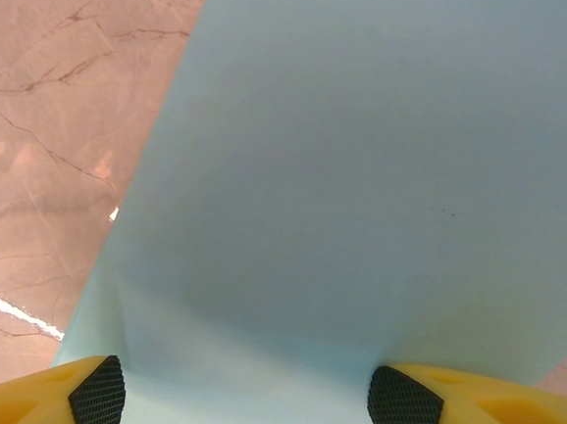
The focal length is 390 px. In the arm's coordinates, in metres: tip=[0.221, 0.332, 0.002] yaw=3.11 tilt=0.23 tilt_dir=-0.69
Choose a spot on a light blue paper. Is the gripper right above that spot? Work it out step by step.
Light blue paper: pixel (345, 206)
Where the gripper would land: (254, 374)
Error right in the image ~ 0.019 m
Error up in the image ~ 0.045 m
Image right, in the arm's axes = (cos(yaw), sin(yaw)) = (cos(3.11), sin(3.11)) = (-1.000, 0.032)
Image up, in the arm's axes = (-sin(yaw), cos(yaw)) = (-0.032, -1.000)
Move = error right * image right + error up * image up = 0.019 * (-1.000, 0.032) + 0.045 * (-0.032, -1.000) = (-0.020, -0.044) m
New position = tip + move = (0.221, 0.332) + (-0.020, -0.044) = (0.201, 0.288) m
Length of the move = sqrt((-0.020)**2 + (-0.044)**2) = 0.048 m
Lined up (within 0.02 m)? 0.048 >= 0.02, so no
